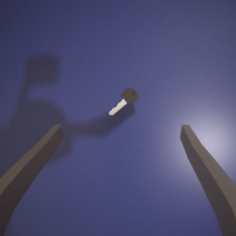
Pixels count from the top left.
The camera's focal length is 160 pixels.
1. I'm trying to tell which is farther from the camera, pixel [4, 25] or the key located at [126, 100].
pixel [4, 25]
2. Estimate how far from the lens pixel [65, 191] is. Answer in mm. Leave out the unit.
239
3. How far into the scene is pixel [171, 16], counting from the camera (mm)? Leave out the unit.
207
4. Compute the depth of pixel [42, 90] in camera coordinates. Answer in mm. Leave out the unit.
241
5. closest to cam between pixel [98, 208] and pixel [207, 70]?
pixel [207, 70]
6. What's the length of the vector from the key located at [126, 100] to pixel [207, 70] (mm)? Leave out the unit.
129
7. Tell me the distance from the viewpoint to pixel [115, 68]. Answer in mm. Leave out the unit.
222
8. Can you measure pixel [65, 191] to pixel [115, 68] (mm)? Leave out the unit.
214
